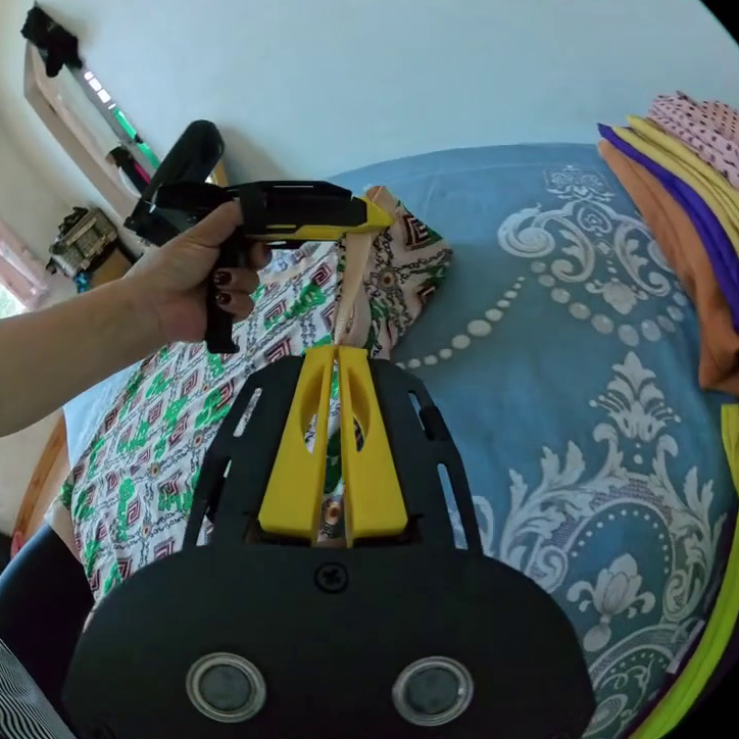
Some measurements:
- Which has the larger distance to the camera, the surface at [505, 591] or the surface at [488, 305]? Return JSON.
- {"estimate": "surface at [488, 305]"}
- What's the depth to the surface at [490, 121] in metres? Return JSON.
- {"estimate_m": 0.541}
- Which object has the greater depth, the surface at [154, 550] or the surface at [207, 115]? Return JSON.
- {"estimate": "surface at [207, 115]"}
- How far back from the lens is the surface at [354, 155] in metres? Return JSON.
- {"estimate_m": 0.781}
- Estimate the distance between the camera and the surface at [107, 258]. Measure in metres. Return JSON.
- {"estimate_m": 2.084}
